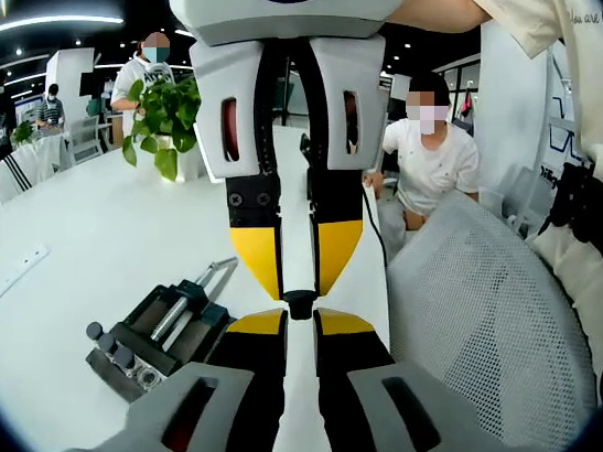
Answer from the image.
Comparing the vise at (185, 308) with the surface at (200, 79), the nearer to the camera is the surface at (200, 79).
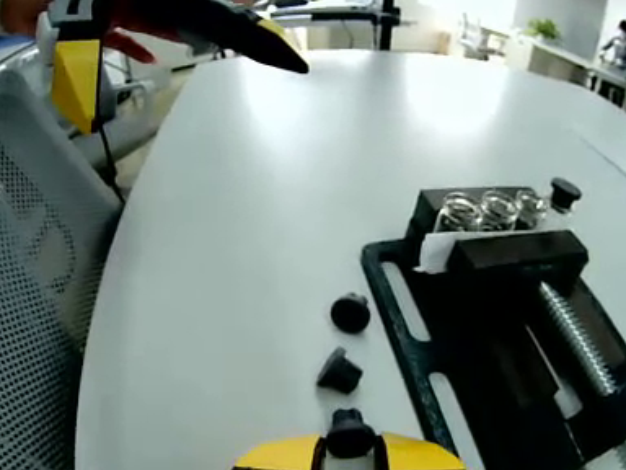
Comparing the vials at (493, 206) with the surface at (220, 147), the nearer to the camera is the vials at (493, 206).
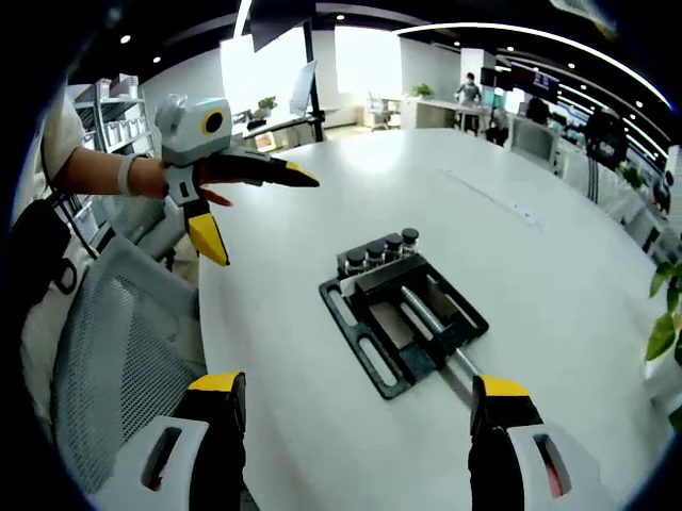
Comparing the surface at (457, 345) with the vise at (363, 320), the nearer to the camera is the surface at (457, 345).
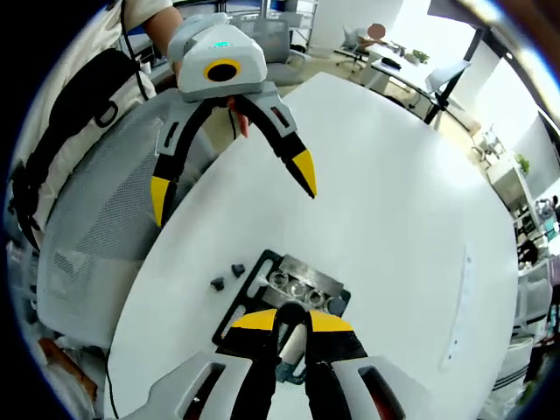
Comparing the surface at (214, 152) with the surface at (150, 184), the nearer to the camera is the surface at (150, 184).
